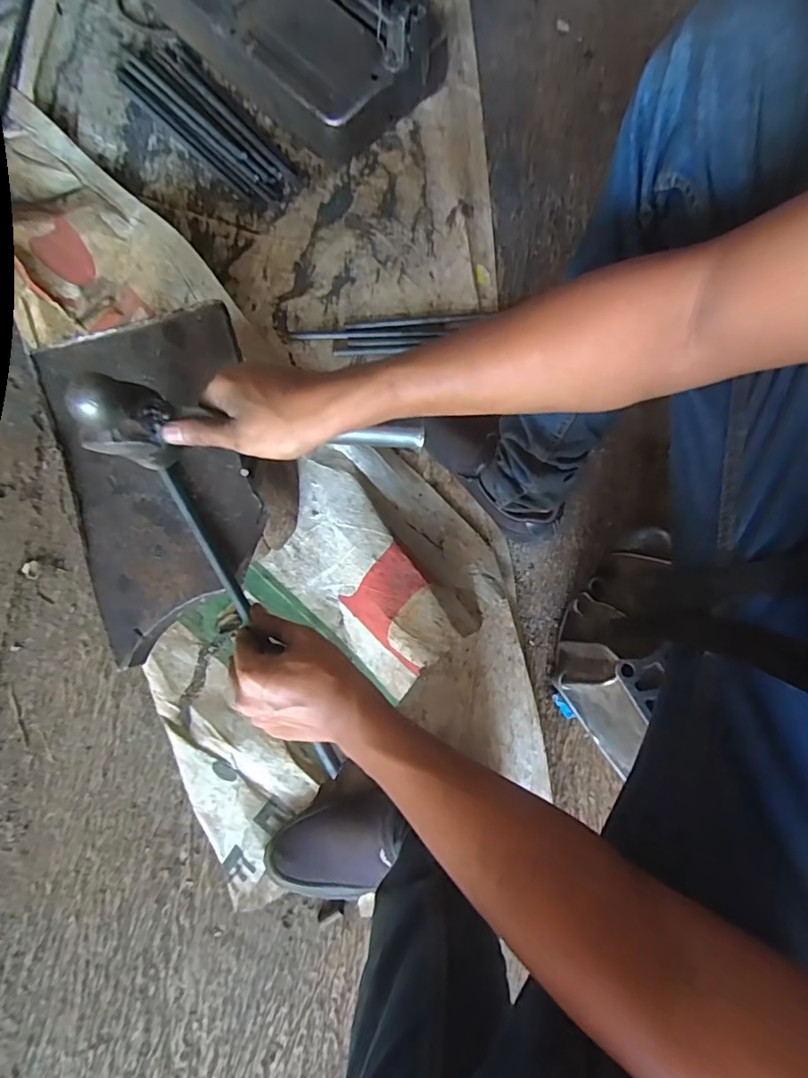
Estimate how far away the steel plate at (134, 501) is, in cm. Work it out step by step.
Endpoints: (51, 346), (137, 666)
Physical size ≈ 30.0 cm
Apparent size = √((137 − 51)² + (666 − 346)²) = 331 px
Focal length ≈ 520 px
Distance = focal length × physical size / apparent size = 520 × 30.0 / 331 = 47.1 cm
